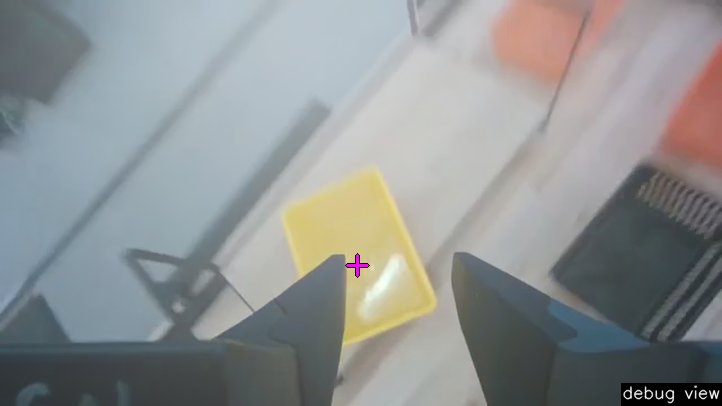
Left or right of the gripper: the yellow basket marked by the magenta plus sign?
left
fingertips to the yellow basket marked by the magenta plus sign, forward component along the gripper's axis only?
24.2 cm
